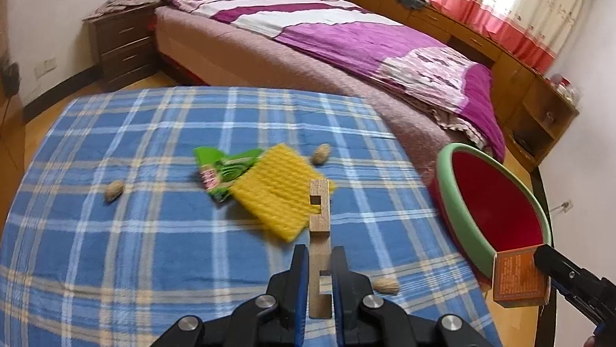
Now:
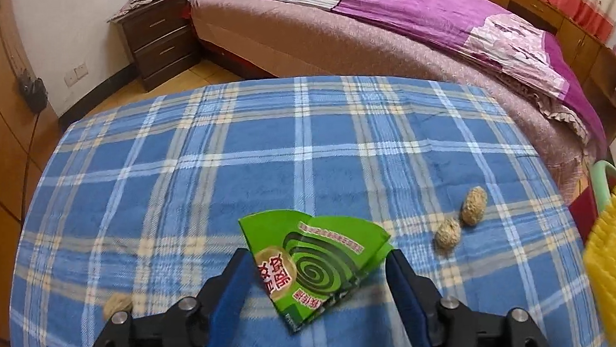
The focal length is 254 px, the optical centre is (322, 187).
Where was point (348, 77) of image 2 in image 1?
[263, 89]
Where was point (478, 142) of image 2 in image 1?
[341, 127]
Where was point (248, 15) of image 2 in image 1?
[205, 36]
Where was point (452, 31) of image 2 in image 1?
[368, 60]
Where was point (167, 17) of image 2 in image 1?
[136, 26]
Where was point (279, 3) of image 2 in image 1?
[232, 28]
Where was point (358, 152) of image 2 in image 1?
[258, 126]
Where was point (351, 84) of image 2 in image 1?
[264, 93]
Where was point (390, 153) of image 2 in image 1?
[276, 128]
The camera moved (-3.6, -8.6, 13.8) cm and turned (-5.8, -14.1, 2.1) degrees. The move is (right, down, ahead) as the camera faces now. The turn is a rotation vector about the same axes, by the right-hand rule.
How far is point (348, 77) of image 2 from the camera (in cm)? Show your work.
In image 1: (263, 89)
Lens distortion: too large to triangulate
Depth ~ 24.6 cm
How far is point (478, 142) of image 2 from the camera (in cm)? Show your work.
In image 1: (341, 127)
Lens distortion: too large to triangulate
Depth ~ 20.5 cm
